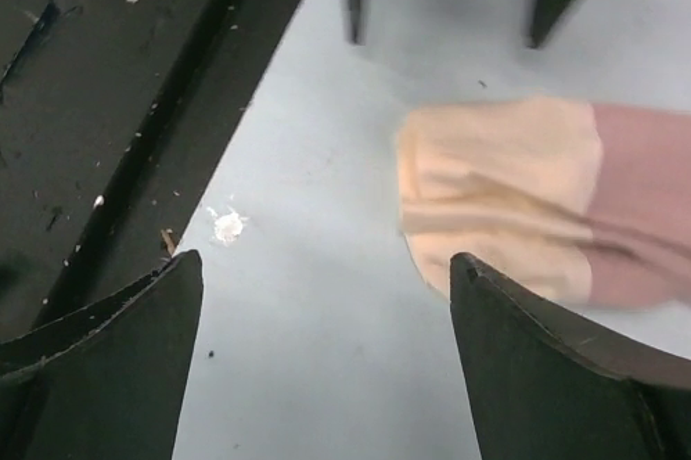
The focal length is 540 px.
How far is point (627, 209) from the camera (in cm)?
22.0
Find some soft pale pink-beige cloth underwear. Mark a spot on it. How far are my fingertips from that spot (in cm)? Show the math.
Where the fingertips would meet: at (323, 265), depth ≈ 14.9 cm
Soft pale pink-beige cloth underwear: at (600, 204), depth ≈ 21.9 cm
Ahead = object depth - fingertip depth = 21.9 - 14.9 = 7.0 cm
Right of the fingertips ≈ 11.2 cm
Down from the fingertips ≈ -1.7 cm
Straight-line distance = sqrt(ahead^2 + right^2 + down^2) = sqrt(7.0^2 + 11.2^2 + (-1.7)^2) = 13.3 cm
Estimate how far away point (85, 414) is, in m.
0.080
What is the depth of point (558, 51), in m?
0.249
